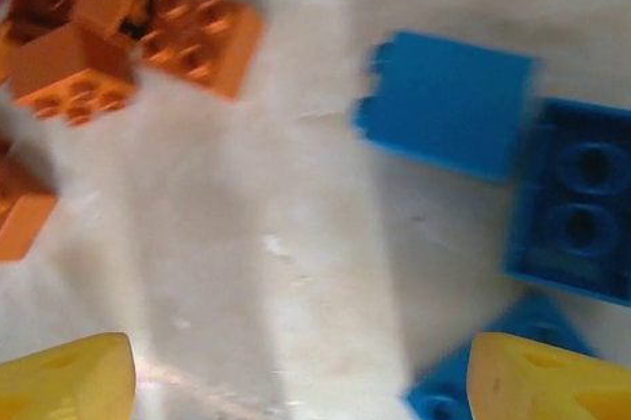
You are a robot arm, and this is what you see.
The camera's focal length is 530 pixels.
- For a vector drawn from the blue brick at (585,207) to the orange-brown brick at (69,73) in image coordinates, does its horizontal component point right or left?
= left
- From the viewpoint of someone looking back toward the camera, is the blue brick at (585,207) left of the orange-brown brick at (69,73)?
= yes
